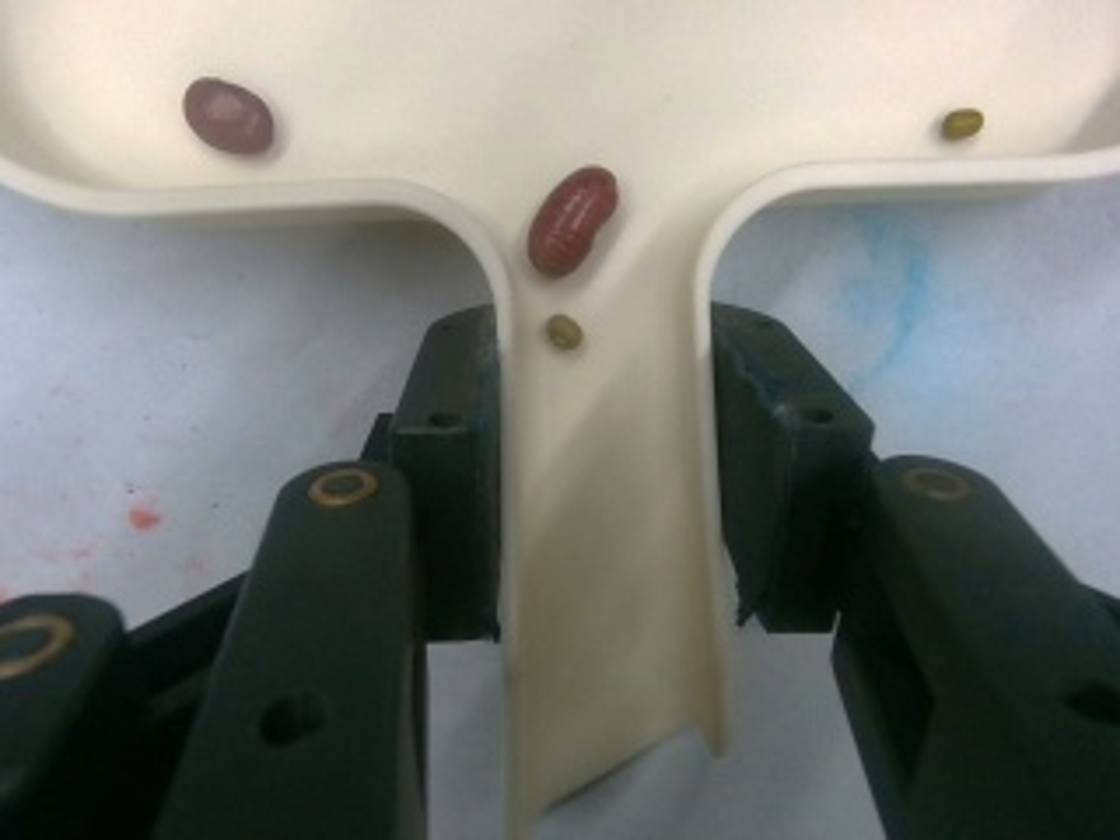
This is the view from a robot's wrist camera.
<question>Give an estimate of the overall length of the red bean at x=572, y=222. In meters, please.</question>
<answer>About 0.016 meters.</answer>
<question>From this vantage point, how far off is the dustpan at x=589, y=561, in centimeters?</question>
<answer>About 10.0 centimeters.</answer>
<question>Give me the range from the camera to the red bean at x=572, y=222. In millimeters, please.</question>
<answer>About 96 millimeters.</answer>
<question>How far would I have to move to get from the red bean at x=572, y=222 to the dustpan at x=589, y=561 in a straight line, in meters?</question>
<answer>About 0.044 meters.</answer>
